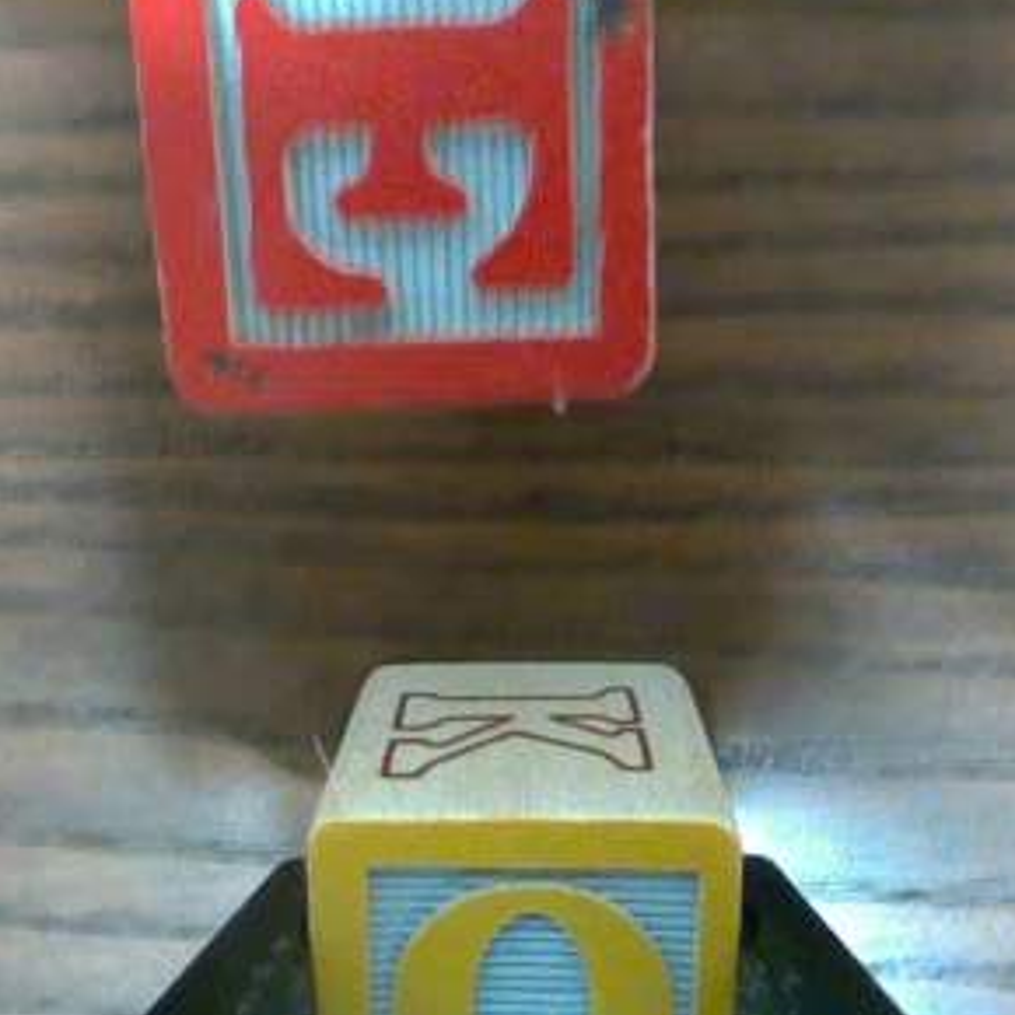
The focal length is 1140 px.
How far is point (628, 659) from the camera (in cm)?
10.4
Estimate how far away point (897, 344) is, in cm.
9.6
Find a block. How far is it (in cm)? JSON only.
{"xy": [519, 845], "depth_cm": 7.4}
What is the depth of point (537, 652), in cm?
10.5
